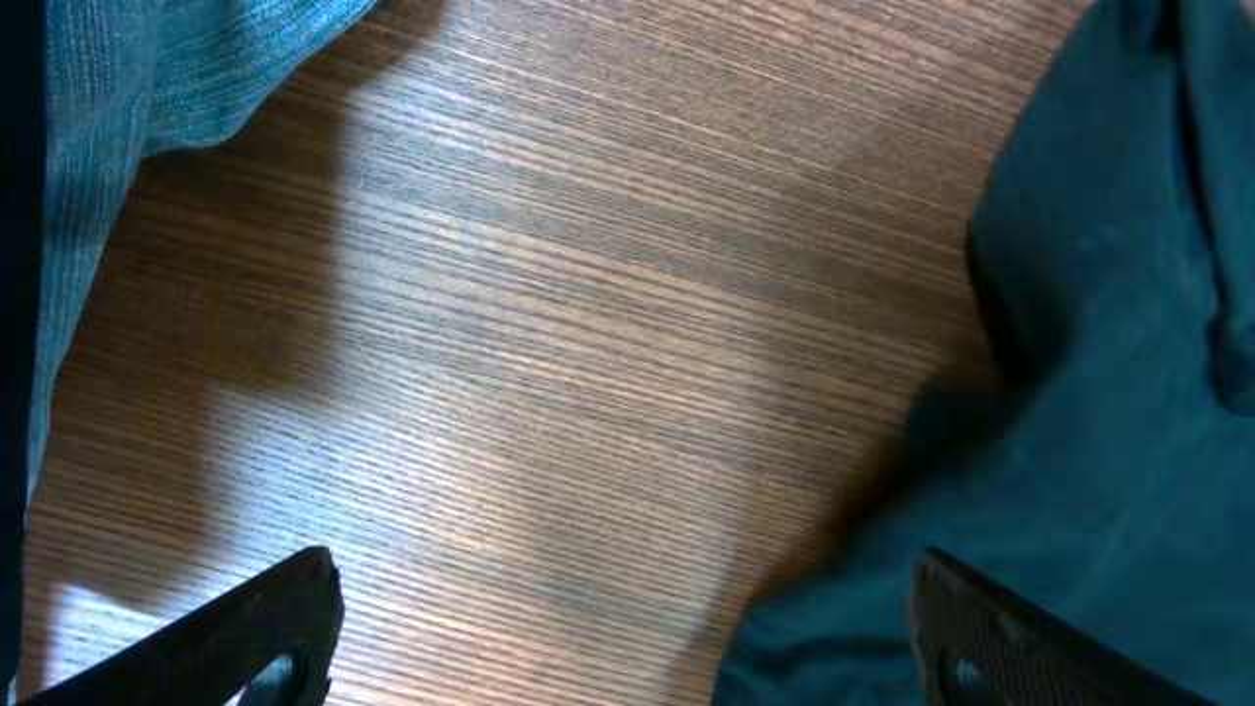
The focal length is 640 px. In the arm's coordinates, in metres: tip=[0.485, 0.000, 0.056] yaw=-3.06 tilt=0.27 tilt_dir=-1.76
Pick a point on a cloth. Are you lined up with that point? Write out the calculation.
Cloth: pixel (1083, 489)
Where the gripper would land: (604, 439)
Offset right in the picture ≈ 0.130 m
Offset up in the picture ≈ -0.017 m
Picture right, in the arm's axes = (cos(yaw), sin(yaw)) = (cos(-3.06), sin(-3.06)) = (-0.997, -0.082)
Picture up, in the arm's axes = (-sin(yaw), cos(yaw)) = (0.082, -0.997)
Move = offset right · picture right + offset up · picture up = 0.130 · (-0.997, -0.082) + (-0.017) · (0.082, -0.997) = (-0.131, 0.006) m
Target = tip + move = (0.485, 0.000) + (-0.131, 0.006) = (0.354, 0.006) m
Distance to move = √((-0.131)² + 0.006²) = 0.131 m
Lined up (within 0.02 m)? 0.131 ≥ 0.02, so no
